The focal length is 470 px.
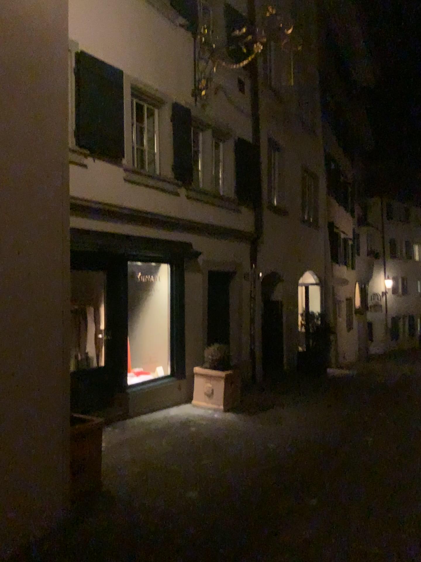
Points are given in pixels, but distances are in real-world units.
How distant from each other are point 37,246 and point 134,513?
204cm

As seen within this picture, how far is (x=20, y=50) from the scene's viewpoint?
2842mm

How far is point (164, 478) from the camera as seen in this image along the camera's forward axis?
13.5 feet

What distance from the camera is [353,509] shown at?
3611 millimetres

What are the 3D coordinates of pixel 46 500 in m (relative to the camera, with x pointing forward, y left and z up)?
(2.97, 1.03, -1.42)

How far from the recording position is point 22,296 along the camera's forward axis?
9.27 ft

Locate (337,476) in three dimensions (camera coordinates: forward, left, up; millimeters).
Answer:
(4285, -1168, -1835)

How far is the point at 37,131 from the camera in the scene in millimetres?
2951

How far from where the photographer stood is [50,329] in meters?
3.03

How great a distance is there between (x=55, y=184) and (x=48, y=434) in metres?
1.61

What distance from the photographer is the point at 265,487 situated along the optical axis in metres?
4.03

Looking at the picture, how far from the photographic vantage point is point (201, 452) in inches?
192

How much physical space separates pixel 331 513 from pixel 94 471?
6.41ft

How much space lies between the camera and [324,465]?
15.0 feet

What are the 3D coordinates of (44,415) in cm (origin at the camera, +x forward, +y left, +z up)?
(297, 105, -88)
